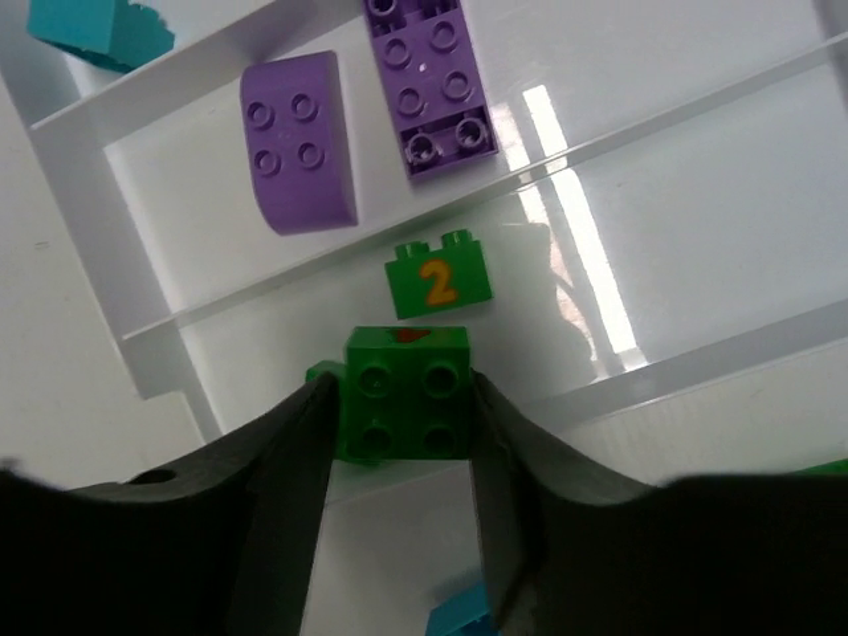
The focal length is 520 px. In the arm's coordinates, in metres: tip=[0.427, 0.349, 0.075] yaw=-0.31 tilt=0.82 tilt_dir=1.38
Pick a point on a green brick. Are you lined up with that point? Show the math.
Green brick: at (407, 378)
Going straight down, the gripper lands at: (402, 383)
Gap right in the image ≈ 0.003 m
Gap up in the image ≈ 0.003 m
Image right, in the arm's axes = (cos(yaw), sin(yaw)) = (cos(-0.31), sin(-0.31)) = (0.952, -0.305)
Image up, in the arm's axes = (-sin(yaw), cos(yaw)) = (0.305, 0.952)
Move = gap right × image right + gap up × image up = 0.003 × (0.952, -0.305) + 0.003 × (0.305, 0.952) = (0.004, 0.002) m
Target = tip + move = (0.427, 0.349) + (0.004, 0.002) = (0.431, 0.351) m
Distance to move = √(0.004² + 0.002²) = 0.004 m
Lined up (within 0.02 m)? 0.004 < 0.02, so yes
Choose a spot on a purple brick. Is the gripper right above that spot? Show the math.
Purple brick: at (293, 109)
Going straight down, the gripper lands at: (402, 383)
Gap right in the image ≈ -0.042 m
Gap up in the image ≈ 0.087 m
Image right, in the arm's axes = (cos(yaw), sin(yaw)) = (cos(-0.31), sin(-0.31)) = (0.952, -0.305)
Image up, in the arm's axes = (-sin(yaw), cos(yaw)) = (0.305, 0.952)
Move = gap right × image right + gap up × image up = -0.042 × (0.952, -0.305) + 0.087 × (0.305, 0.952) = (-0.013, 0.096) m
Target = tip + move = (0.427, 0.349) + (-0.013, 0.096) = (0.414, 0.445) m
Distance to move = √((-0.013)² + 0.096²) = 0.097 m
Lined up (within 0.02 m)? 0.097 ≥ 0.02, so no
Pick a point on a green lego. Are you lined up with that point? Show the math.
Green lego: at (445, 278)
Going straight down, the gripper lands at: (402, 383)
Gap right in the image ≈ 0.011 m
Gap up in the image ≈ 0.030 m
Image right, in the arm's axes = (cos(yaw), sin(yaw)) = (cos(-0.31), sin(-0.31)) = (0.952, -0.305)
Image up, in the arm's axes = (-sin(yaw), cos(yaw)) = (0.305, 0.952)
Move = gap right × image right + gap up × image up = 0.011 × (0.952, -0.305) + 0.030 × (0.305, 0.952) = (0.020, 0.025) m
Target = tip + move = (0.427, 0.349) + (0.020, 0.025) = (0.447, 0.374) m
Distance to move = √(0.020² + 0.025²) = 0.032 m
Lined up (within 0.02 m)? 0.032 ≥ 0.02, so no
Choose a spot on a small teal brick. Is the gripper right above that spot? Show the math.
Small teal brick: at (115, 33)
Going straight down, the gripper lands at: (402, 383)
Gap right in the image ≈ -0.101 m
Gap up in the image ≈ 0.113 m
Image right, in the arm's axes = (cos(yaw), sin(yaw)) = (cos(-0.31), sin(-0.31)) = (0.952, -0.305)
Image up, in the arm's axes = (-sin(yaw), cos(yaw)) = (0.305, 0.952)
Move = gap right × image right + gap up × image up = -0.101 × (0.952, -0.305) + 0.113 × (0.305, 0.952) = (-0.062, 0.138) m
Target = tip + move = (0.427, 0.349) + (-0.062, 0.138) = (0.365, 0.487) m
Distance to move = √((-0.062)² + 0.138²) = 0.151 m
Lined up (within 0.02 m)? 0.151 ≥ 0.02, so no
